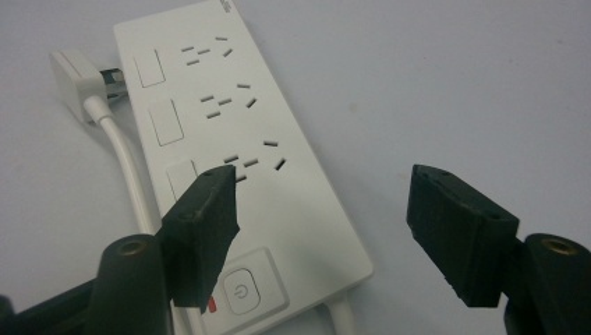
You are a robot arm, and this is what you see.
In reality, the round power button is 1.4 centimetres wide.
